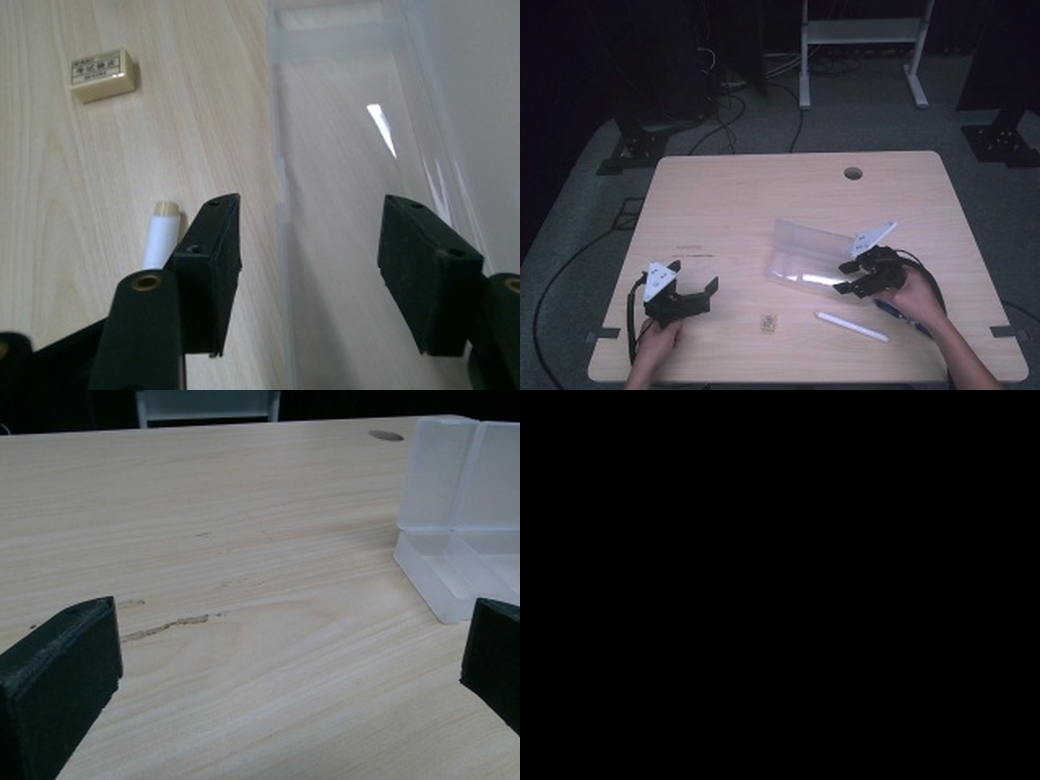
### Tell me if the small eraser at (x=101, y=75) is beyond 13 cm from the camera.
yes

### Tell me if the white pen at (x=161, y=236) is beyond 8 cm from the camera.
yes

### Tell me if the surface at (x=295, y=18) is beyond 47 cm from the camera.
no

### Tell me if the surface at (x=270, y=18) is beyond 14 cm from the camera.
yes

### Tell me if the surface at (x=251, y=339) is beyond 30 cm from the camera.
no

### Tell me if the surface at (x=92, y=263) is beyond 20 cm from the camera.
no

